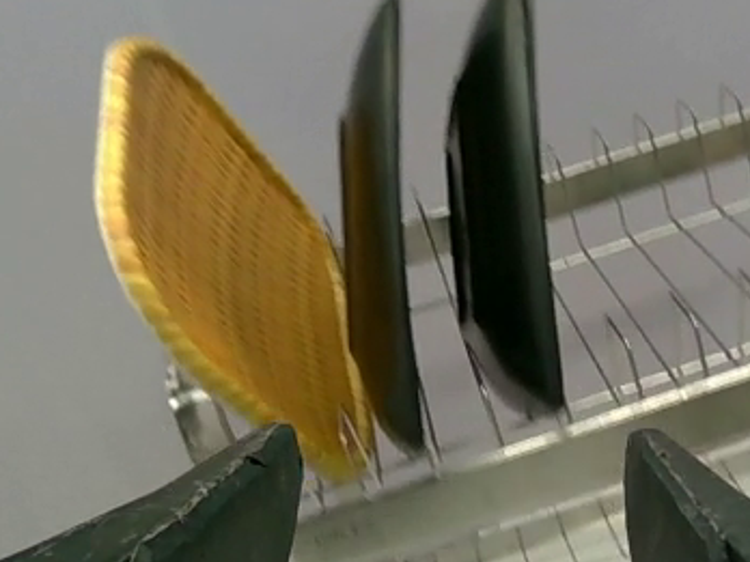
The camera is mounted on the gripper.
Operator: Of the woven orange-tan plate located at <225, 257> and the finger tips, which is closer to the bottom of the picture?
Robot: The finger tips are closer to the bottom edge than the woven orange-tan plate located at <225, 257>.
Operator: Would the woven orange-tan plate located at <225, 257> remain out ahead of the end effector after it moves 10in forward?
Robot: no
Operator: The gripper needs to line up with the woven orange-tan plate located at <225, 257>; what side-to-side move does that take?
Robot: Probably 0.125m left.
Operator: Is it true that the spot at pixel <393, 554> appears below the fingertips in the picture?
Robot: Yes.
